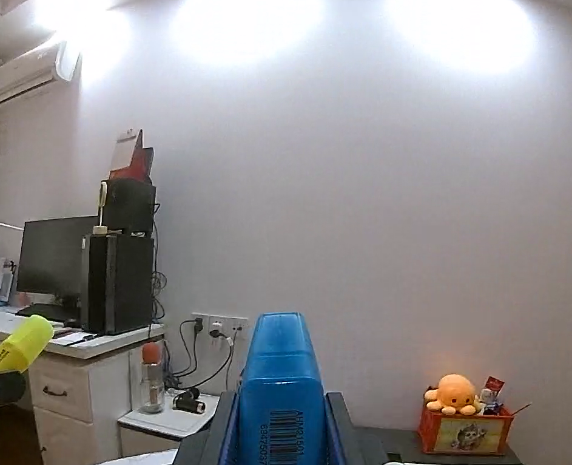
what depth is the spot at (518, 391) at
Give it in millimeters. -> Around 1199 millimeters
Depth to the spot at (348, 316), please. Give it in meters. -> Around 1.367 meters
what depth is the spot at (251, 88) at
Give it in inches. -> Around 61.3 inches
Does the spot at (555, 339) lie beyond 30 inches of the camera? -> Yes
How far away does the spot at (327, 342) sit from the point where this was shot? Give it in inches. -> Around 53.9 inches
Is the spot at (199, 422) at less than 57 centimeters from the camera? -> No
